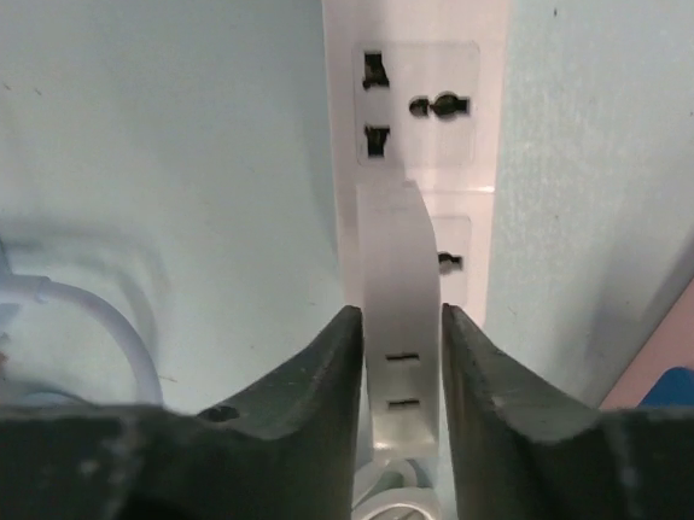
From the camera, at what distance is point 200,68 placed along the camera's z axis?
0.169m

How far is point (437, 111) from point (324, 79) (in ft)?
0.137

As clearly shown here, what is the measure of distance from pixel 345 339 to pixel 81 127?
0.125 metres

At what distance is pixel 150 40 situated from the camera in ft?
0.546

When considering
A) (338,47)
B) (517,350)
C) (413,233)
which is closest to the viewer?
(413,233)

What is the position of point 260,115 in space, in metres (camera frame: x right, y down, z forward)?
(-0.028, -0.048, 0.175)

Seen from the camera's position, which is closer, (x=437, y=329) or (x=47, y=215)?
(x=437, y=329)

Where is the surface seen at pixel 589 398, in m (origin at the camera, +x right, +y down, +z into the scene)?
(0.112, 0.064, 0.228)

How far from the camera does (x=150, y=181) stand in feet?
0.616

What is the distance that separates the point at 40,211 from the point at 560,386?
21.9 cm

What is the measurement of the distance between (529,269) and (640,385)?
7.1cm

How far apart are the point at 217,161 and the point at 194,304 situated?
0.197 feet

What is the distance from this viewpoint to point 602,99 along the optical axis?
168 millimetres

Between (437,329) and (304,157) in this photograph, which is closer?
(437,329)

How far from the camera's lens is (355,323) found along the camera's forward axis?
0.128 metres

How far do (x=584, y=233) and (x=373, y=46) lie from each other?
109 mm

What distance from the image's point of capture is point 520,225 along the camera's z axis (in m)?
0.191

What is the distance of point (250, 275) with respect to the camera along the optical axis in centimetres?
20.4

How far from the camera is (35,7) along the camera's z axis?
164mm

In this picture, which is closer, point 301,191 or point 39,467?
point 39,467

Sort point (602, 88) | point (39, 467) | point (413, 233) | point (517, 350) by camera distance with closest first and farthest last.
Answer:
point (39, 467) → point (413, 233) → point (602, 88) → point (517, 350)

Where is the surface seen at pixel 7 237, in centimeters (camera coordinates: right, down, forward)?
(-12.1, -0.8, 20.0)

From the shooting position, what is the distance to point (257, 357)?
222mm
